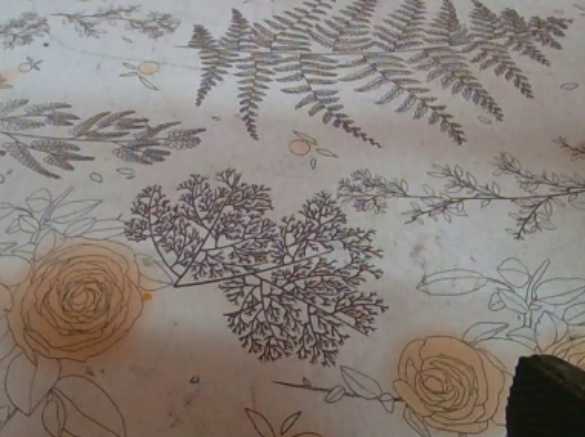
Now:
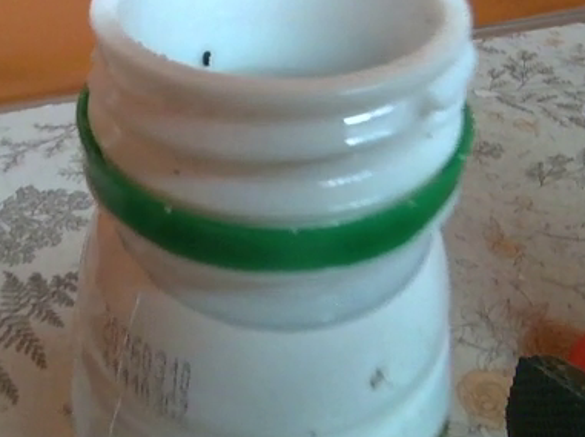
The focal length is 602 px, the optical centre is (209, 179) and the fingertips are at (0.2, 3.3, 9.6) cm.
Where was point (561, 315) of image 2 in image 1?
out of view
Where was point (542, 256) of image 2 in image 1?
out of view
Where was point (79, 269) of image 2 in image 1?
[564, 16]
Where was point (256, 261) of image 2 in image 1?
out of view
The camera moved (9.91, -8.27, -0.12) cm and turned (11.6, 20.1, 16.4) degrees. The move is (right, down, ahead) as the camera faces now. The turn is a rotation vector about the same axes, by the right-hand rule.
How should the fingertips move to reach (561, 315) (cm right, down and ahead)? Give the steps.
Match in image 1: out of view, so can't triangulate
Depth ≈ 26.7 cm
Right of the camera ≈ 15.8 cm
Down from the camera ≈ 6.1 cm
Offset = (right, down, depth) − fingertips = (15.8, 6.1, 26.7) − (0.2, 3.3, 9.6) = (15.6, 2.8, 17.1) cm
Between the fingers? no
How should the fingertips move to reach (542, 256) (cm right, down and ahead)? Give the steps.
Match in image 1: out of view, so can't triangulate
Depth ≈ 29.4 cm
Right of the camera = (x − centre x) × depth / focal length = (542 − 209) × 29.4 / 602 = 16.3 cm
Down from the camera = (y − centre y) × depth / focal length = (256 − 179) × 29.4 / 602 = 3.8 cm
Offset = (right, down, depth) − fingertips = (16.3, 3.8, 29.4) − (0.2, 3.3, 9.6) = (16.1, 0.5, 19.8) cm
Between the fingers? no
